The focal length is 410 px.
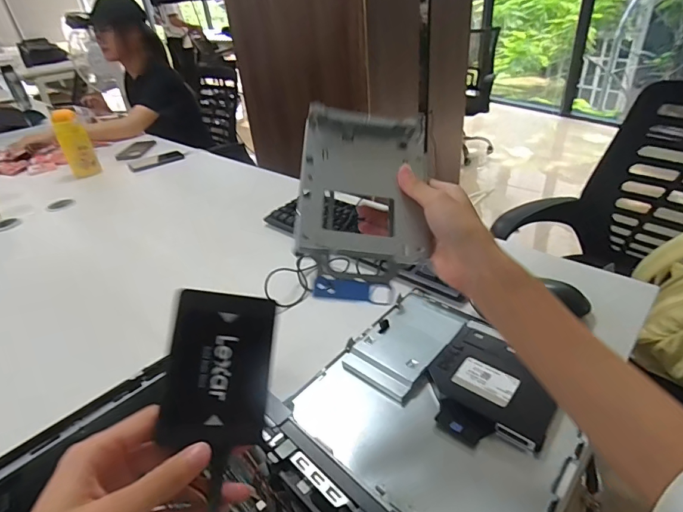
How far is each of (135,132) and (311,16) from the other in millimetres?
916

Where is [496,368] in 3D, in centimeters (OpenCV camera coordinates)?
(17.8, 13.0, 47.0)

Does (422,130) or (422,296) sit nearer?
(422,296)

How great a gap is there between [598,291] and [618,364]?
334 mm

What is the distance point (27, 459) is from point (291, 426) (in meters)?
0.231

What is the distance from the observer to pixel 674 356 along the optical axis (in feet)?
2.349

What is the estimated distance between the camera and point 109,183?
1.175 metres

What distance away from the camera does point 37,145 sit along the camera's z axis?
4.706 feet

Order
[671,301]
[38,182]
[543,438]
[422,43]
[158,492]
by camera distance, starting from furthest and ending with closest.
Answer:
1. [422,43]
2. [38,182]
3. [671,301]
4. [543,438]
5. [158,492]

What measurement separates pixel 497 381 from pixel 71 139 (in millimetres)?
1268

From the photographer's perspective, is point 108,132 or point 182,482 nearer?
point 182,482

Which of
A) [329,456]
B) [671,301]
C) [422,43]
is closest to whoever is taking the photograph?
[329,456]

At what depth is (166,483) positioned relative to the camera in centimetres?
23.8

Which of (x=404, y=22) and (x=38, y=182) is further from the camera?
(x=404, y=22)

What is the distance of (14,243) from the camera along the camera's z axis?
2.951 feet

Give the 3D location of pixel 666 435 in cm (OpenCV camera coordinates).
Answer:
(23.0, 12.7, 28.7)

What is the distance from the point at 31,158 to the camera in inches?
54.69

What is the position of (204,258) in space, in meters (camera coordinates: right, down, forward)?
(-0.267, 0.006, 0.807)

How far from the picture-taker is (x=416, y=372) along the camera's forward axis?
47.5 cm

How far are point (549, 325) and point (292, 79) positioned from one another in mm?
2002

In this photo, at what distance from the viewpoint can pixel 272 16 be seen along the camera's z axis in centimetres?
197.1

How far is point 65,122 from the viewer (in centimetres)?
115.8

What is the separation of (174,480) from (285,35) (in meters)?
2.107
